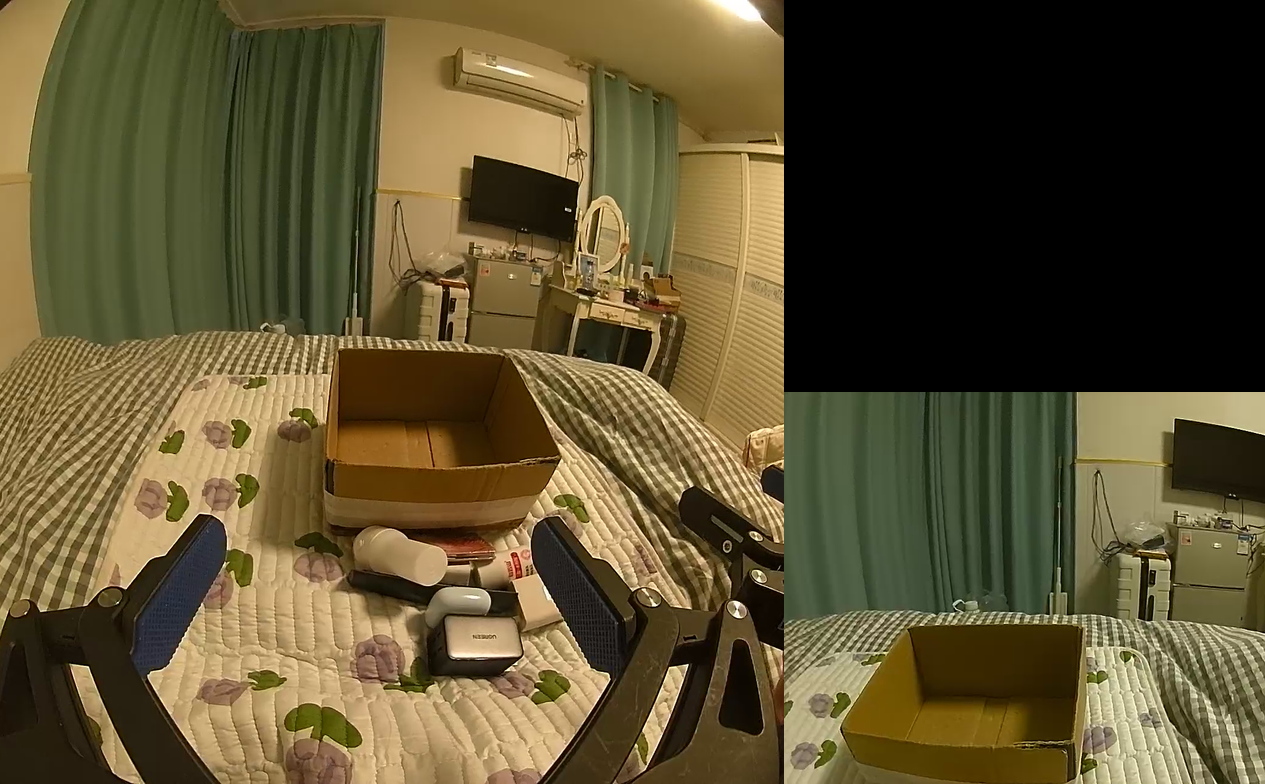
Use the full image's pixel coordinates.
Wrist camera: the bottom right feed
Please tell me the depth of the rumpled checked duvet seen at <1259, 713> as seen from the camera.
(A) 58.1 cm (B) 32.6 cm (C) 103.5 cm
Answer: (B)
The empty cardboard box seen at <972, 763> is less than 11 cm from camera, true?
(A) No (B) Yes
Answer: (A)
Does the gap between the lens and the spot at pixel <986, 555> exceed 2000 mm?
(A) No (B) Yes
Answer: (B)
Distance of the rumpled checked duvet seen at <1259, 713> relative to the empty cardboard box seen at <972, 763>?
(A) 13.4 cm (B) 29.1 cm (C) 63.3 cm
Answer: (B)
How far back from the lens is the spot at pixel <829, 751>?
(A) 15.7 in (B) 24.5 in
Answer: (A)
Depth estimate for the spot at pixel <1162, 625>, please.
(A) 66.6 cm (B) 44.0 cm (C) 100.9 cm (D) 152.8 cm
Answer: (A)
